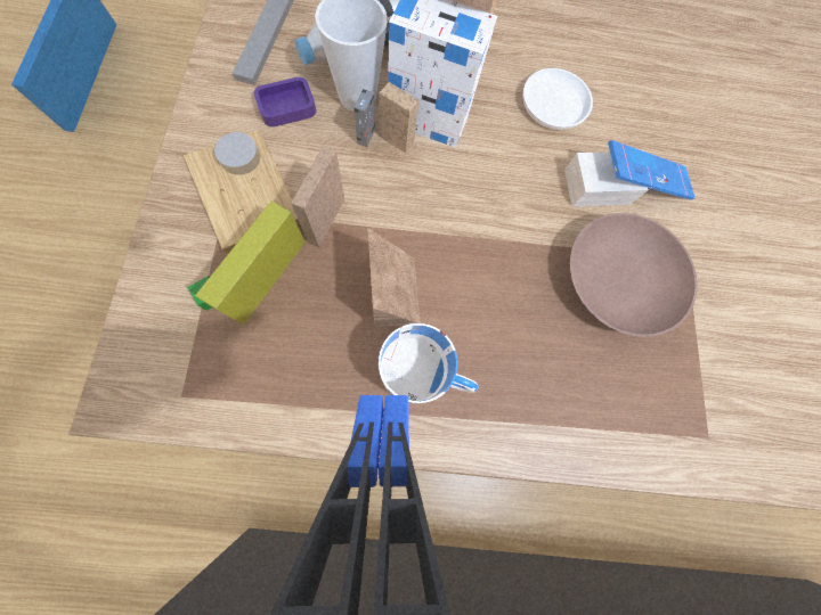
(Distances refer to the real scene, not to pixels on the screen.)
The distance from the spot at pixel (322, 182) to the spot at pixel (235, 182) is 14.9 cm.
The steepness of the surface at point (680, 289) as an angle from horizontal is 47°.
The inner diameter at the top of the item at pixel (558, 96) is 9.6 cm.
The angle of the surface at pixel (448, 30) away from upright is 90°.
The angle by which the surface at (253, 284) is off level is 90°.
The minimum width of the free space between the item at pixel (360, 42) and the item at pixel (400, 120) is 2.8 cm.
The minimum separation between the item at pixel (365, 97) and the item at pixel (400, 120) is 0.9 cm.
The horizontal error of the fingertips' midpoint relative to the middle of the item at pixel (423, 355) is 5.3 cm.
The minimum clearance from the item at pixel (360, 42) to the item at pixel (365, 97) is 1.7 cm.
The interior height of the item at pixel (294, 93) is 1.2 cm.
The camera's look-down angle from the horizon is 75°.
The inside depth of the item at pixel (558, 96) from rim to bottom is 1.3 cm.
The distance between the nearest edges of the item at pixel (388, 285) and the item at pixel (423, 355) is 1.5 cm.
